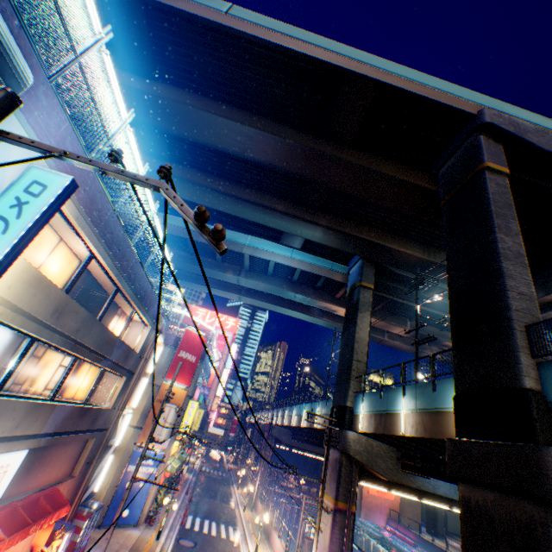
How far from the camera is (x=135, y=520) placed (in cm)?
1917

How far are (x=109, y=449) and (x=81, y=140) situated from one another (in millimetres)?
16359

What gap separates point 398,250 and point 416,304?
791 centimetres

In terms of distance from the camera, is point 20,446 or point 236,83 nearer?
point 20,446

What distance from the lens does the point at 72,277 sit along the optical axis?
9984 millimetres

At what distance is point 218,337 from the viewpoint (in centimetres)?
7400

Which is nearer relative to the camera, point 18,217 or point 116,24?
point 18,217

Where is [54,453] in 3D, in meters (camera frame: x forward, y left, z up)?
(11.04, 8.85, -7.09)

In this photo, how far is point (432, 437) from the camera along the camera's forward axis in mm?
12609

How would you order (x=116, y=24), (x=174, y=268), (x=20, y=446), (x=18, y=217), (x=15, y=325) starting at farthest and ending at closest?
1. (x=174, y=268)
2. (x=116, y=24)
3. (x=20, y=446)
4. (x=15, y=325)
5. (x=18, y=217)

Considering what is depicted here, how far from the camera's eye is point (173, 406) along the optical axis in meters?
14.7

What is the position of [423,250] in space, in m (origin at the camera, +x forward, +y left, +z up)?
(25.20, -13.51, 2.32)

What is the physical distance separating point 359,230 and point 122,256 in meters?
19.7

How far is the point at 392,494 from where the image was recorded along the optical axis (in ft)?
150

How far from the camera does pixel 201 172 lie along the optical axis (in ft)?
80.3

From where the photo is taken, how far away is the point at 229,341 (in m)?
75.1

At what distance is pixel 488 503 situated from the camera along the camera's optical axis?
8602 mm

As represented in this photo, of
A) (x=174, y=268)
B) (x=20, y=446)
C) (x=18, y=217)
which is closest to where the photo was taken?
(x=18, y=217)

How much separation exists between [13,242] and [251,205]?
66.7 ft

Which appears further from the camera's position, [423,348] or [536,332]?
[423,348]

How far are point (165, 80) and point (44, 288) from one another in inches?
689

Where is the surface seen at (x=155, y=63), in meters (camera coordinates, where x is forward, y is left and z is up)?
(17.81, 7.77, 13.72)

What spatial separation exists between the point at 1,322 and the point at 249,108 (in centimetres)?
1804
